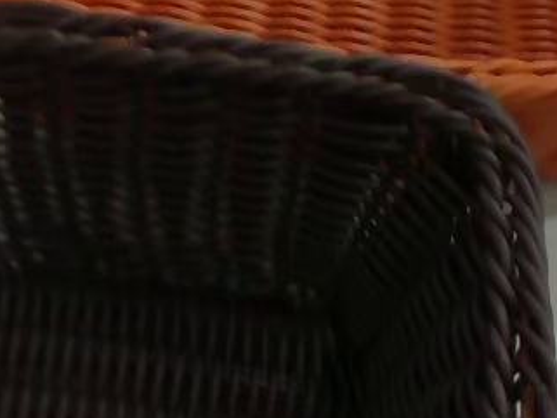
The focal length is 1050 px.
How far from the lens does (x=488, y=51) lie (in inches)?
16.64

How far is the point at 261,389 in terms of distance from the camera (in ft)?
1.106

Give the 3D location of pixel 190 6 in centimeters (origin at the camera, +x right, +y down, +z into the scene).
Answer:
(-3.6, -8.3, 43.3)

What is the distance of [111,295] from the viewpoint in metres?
0.355

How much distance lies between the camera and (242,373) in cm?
34.1

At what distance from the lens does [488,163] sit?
0.261 m

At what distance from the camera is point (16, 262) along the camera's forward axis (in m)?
0.355

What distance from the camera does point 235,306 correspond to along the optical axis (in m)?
0.355

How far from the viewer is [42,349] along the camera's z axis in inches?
13.45

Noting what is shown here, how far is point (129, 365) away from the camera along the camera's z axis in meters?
0.340

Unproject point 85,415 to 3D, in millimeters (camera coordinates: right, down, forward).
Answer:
(-61, 65, 329)

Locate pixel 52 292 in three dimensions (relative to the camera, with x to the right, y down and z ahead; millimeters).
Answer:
(-77, 28, 354)
